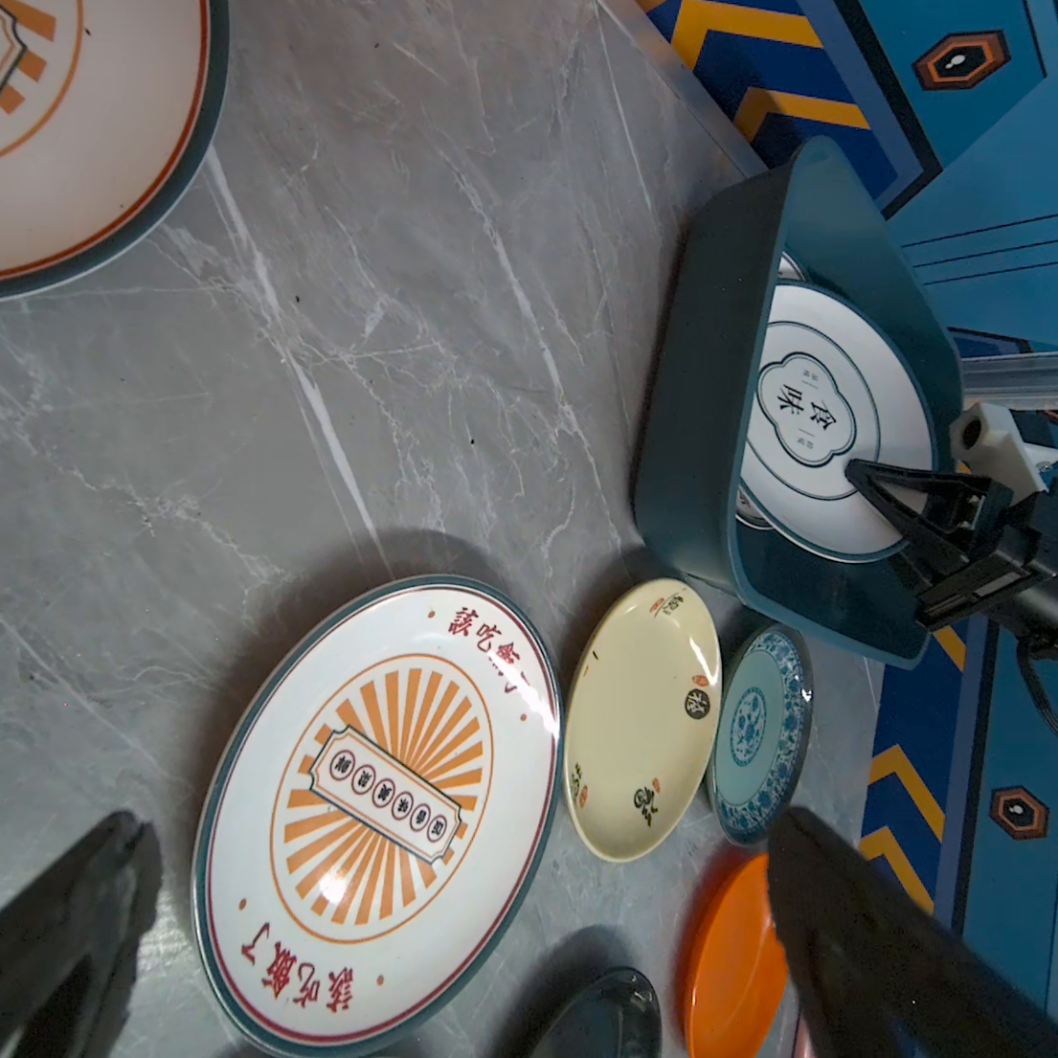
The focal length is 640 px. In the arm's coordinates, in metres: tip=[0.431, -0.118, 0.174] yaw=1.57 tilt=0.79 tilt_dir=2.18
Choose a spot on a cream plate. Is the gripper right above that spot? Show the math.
Cream plate: pixel (646, 685)
Going straight down, the gripper lands at: (151, 626)
Offset right in the image: about 0.281 m
Offset up in the image: about -0.081 m
Image right, in the arm's axes = (cos(yaw), sin(yaw)) = (cos(1.57), sin(1.57)) = (0.001, 1.000)
Image up, in the arm's axes = (-sin(yaw), cos(yaw)) = (-1.000, 0.001)
Move = offset right * image right + offset up * image up = 0.281 * (0.001, 1.000) + (-0.081) * (-1.000, 0.001) = (0.081, 0.281) m
New position = tip + move = (0.431, -0.118) + (0.081, 0.281) = (0.512, 0.163) m
Length of the move = sqrt(0.081^2 + 0.281^2) = 0.292 m
Lined up (within 0.02 m)? 0.292 >= 0.02, so no
